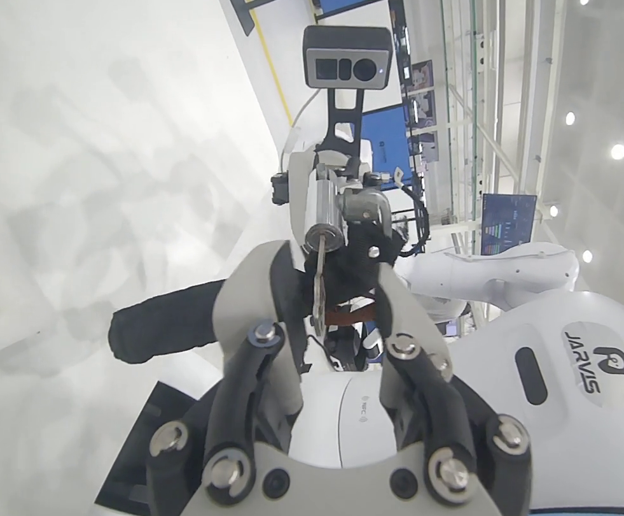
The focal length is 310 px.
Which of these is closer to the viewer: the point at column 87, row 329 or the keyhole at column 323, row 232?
keyhole at column 323, row 232
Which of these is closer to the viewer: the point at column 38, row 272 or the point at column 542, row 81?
point at column 38, row 272
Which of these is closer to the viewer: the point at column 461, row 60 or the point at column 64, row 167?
point at column 64, row 167
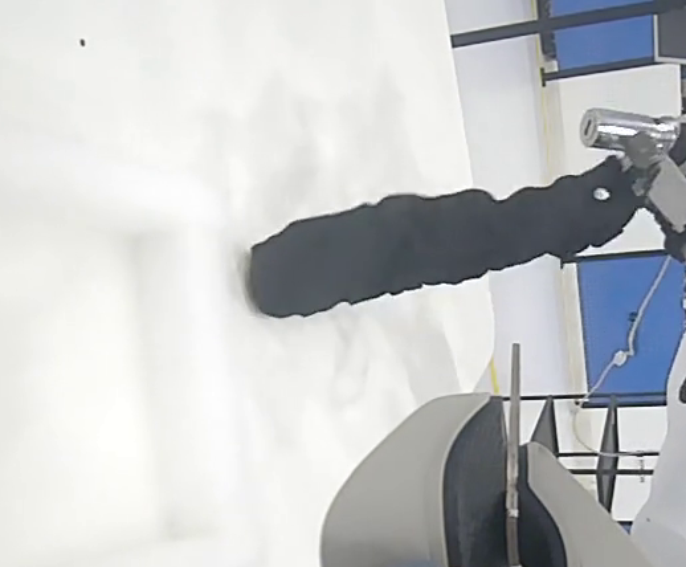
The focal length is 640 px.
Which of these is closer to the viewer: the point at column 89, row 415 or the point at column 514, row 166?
point at column 89, row 415
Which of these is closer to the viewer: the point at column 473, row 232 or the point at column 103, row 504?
point at column 103, row 504
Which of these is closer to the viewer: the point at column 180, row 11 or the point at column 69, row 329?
point at column 69, row 329
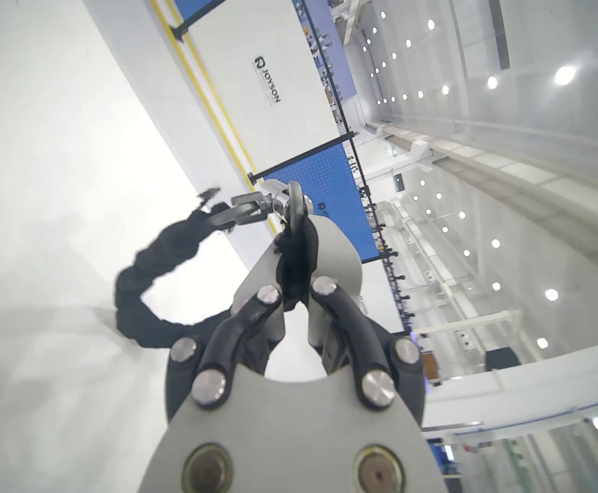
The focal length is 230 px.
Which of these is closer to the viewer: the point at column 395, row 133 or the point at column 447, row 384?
point at column 447, row 384
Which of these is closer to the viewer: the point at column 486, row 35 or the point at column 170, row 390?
point at column 170, row 390
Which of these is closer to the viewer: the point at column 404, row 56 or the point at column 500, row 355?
point at column 500, row 355
